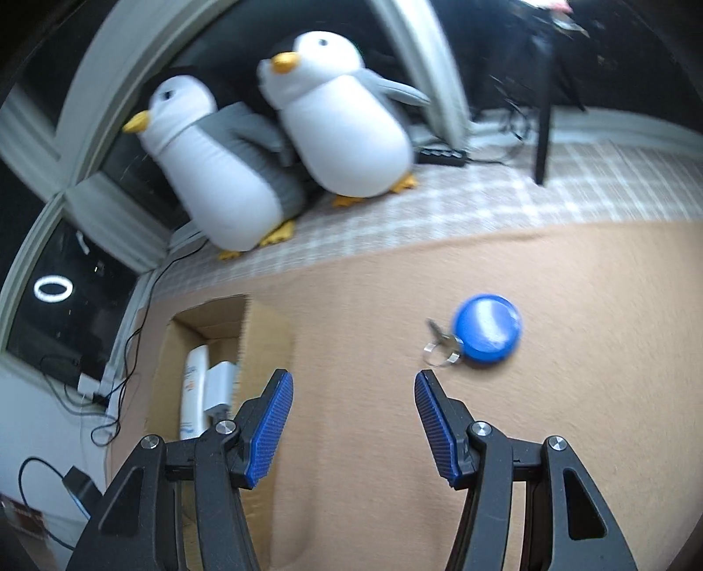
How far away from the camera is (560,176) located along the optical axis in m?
0.21

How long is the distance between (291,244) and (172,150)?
20.4 cm

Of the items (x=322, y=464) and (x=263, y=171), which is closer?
(x=322, y=464)

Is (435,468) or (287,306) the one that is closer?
(435,468)

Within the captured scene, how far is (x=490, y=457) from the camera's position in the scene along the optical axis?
60mm

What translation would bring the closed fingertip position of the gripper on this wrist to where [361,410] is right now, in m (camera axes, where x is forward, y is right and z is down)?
(0.071, 0.005, 0.044)

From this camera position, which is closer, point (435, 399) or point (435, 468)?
point (435, 399)

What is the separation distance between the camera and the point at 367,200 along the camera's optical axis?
0.31 m

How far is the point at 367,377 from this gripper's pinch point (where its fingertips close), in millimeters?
84

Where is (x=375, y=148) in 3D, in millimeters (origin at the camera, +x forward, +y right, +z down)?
(239, 22, -158)

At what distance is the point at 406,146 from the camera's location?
0.25 metres

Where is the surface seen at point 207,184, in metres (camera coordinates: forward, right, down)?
(0.272, -0.177, -0.148)

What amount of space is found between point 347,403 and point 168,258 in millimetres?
629

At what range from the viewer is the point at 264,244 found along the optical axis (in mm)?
361

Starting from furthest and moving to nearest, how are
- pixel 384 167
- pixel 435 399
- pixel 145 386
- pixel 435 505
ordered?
1. pixel 145 386
2. pixel 384 167
3. pixel 435 505
4. pixel 435 399

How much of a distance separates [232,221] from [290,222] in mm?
80

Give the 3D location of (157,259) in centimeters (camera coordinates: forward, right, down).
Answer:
(57.9, -52.0, -12.2)

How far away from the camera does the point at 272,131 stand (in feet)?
0.83

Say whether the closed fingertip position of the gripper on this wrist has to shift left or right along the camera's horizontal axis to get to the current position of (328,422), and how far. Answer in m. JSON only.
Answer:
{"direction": "left", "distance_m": 0.021}

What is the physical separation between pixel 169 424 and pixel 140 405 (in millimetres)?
200

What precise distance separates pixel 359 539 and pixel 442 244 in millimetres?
258

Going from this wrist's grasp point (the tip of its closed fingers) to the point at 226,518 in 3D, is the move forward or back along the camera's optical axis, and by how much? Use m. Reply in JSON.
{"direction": "back", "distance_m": 0.088}

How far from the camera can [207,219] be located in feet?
1.03

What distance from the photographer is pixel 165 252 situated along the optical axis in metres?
0.58

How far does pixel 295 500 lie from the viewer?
183 millimetres

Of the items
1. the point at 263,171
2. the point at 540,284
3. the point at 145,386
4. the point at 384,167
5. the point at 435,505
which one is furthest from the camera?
the point at 145,386

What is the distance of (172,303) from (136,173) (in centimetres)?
31.7
